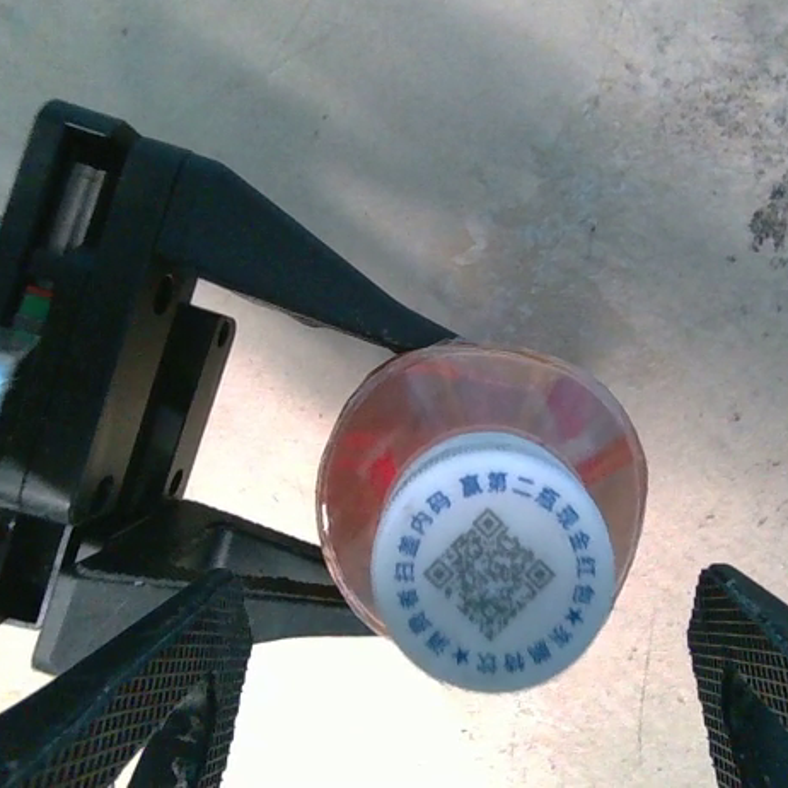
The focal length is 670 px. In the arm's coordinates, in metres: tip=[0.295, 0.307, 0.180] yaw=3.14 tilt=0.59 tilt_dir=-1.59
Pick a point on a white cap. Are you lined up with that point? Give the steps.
White cap: at (490, 553)
Spot straight below the gripper: (469, 602)
Gap right in the picture ≈ 0.003 m
Gap up in the picture ≈ 0.009 m
Picture right, in the arm's axes = (cos(yaw), sin(yaw)) = (cos(3.14), sin(3.14)) = (-1.000, 0.002)
Picture up, in the arm's axes = (-sin(yaw), cos(yaw)) = (-0.002, -1.000)
Move = gap right × picture right + gap up × picture up = 0.003 × (-1.000, 0.002) + 0.009 × (-0.002, -1.000) = (-0.003, -0.009) m
New position = tip + move = (0.295, 0.307) + (-0.003, -0.009) = (0.292, 0.298) m
Distance to move = √((-0.003)² + (-0.009)²) = 0.009 m
Lined up (within 0.02 m)? 0.009 < 0.02, so yes
